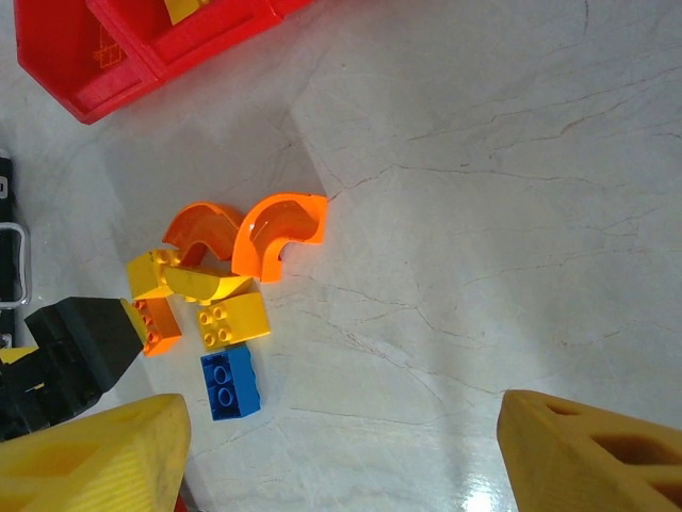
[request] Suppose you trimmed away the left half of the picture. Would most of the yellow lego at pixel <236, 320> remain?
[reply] No
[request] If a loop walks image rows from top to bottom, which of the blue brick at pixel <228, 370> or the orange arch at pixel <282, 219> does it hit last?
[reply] The blue brick
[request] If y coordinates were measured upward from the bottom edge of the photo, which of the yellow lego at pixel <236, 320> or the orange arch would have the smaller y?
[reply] The yellow lego
